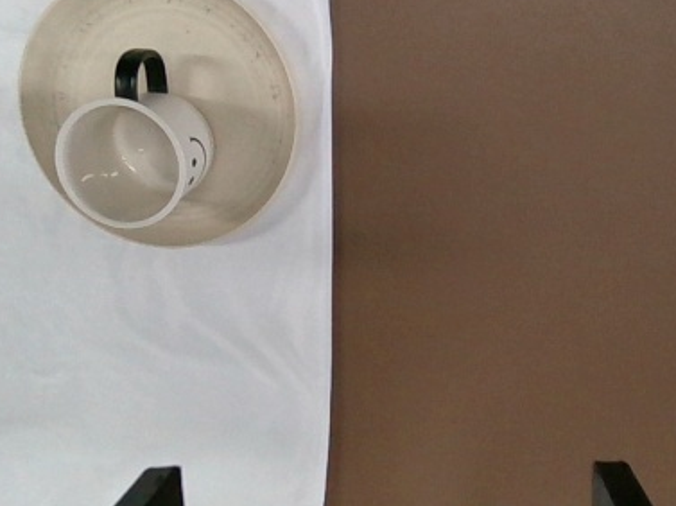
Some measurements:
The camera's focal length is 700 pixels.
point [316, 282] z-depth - 628mm
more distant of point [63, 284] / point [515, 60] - point [63, 284]
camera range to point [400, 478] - 682mm
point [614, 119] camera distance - 544mm
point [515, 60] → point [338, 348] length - 301mm
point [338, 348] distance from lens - 648mm
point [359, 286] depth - 626mm
